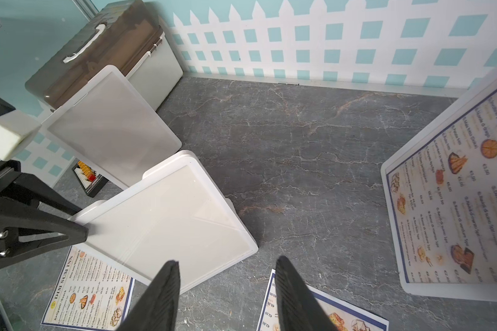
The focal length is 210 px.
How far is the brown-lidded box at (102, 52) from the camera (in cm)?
48.2
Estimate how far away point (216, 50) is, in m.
0.583
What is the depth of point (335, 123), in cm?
40.8
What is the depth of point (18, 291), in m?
0.478
